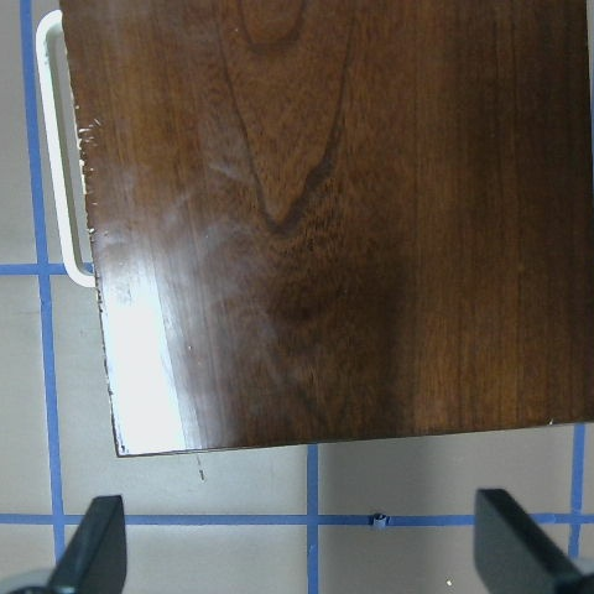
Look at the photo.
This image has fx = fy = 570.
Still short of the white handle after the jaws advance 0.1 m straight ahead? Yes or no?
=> Yes
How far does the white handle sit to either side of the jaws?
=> Left 0.135 m
